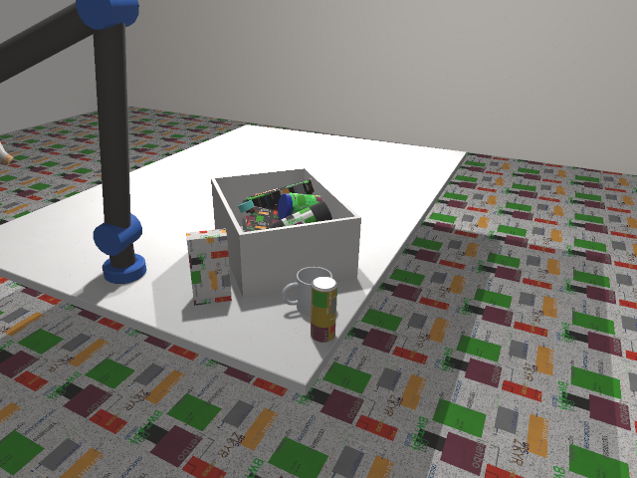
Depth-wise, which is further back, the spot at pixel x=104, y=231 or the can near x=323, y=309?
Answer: spot at pixel x=104, y=231
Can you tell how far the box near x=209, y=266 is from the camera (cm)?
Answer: 107.8
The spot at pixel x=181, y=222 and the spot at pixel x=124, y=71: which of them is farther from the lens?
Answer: spot at pixel x=181, y=222
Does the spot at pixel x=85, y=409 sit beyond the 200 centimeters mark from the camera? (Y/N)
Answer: N
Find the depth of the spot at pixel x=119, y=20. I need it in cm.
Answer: 91.8
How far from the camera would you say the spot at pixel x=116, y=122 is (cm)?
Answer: 101.3
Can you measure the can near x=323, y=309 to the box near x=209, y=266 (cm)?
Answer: 29.2
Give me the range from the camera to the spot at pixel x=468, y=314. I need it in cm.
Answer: 216.1
